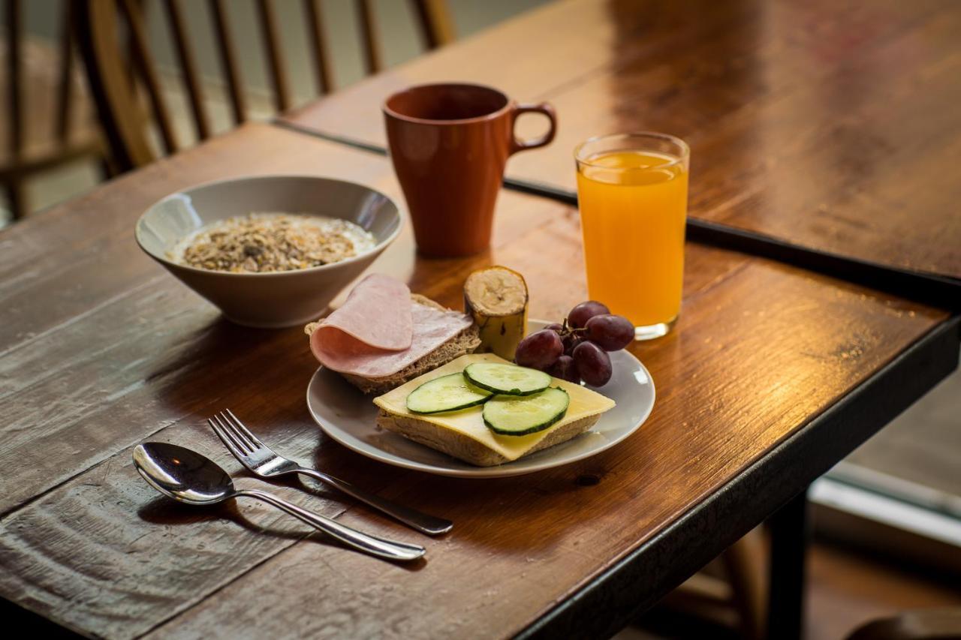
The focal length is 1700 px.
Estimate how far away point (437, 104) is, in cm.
123.4
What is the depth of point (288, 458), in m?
0.96
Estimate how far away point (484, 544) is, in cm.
88.1
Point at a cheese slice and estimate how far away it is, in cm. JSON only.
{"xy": [476, 417], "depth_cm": 92.8}
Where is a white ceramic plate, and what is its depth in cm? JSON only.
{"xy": [405, 452], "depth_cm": 93.8}
